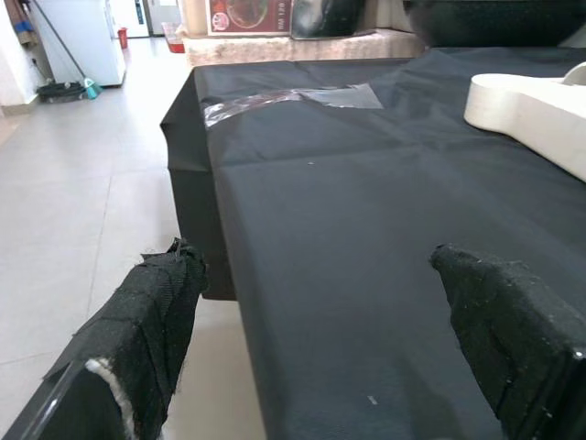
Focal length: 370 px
Comparing how far the spot at x=314, y=178 and the spot at x=410, y=44 are from the camera, the farther is the spot at x=410, y=44.
From where the picture was taken, the spot at x=550, y=112 is about 25cm away.
Comparing how far the spot at x=469, y=139 and the spot at x=298, y=186 are from the camera, the nearer is the spot at x=298, y=186.
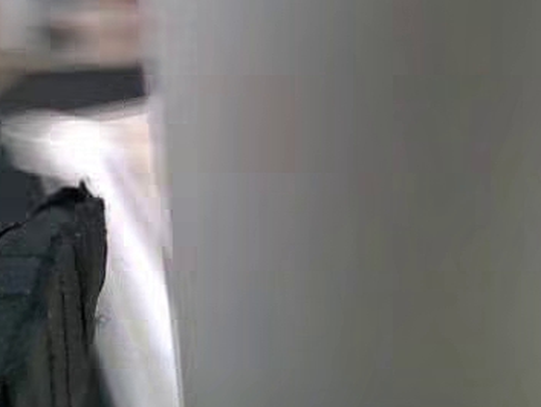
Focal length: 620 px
From where the picture was taken, the spot at x=23, y=315 is about 7cm away.
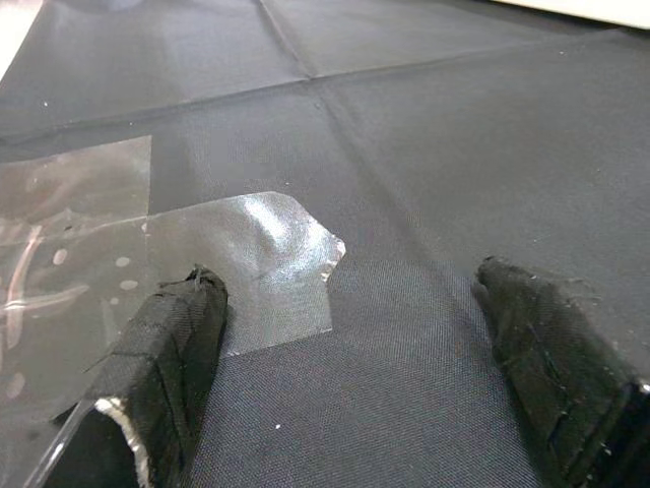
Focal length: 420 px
From where the picture was taken, the spot at x=95, y=257 is about 12cm away.
